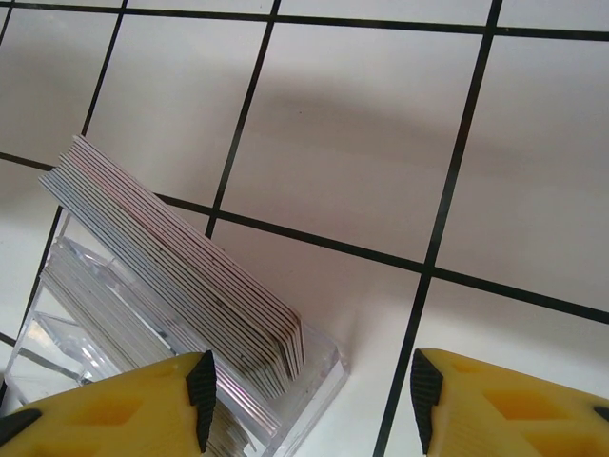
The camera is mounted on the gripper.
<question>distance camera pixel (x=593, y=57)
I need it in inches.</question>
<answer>About 5.4 inches from the camera.</answer>
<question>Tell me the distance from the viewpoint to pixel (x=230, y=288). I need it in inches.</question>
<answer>Its depth is about 3.2 inches.</answer>
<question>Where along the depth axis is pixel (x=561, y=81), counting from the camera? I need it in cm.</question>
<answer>It's 14.0 centimetres away.</answer>
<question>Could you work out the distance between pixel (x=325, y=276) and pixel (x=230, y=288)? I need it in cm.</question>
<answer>Estimated: 8.1 centimetres.</answer>
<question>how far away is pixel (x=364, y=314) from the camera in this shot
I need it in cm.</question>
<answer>Pixel (x=364, y=314) sits about 15.1 centimetres away.</answer>
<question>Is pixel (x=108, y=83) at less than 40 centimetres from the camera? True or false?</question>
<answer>true</answer>
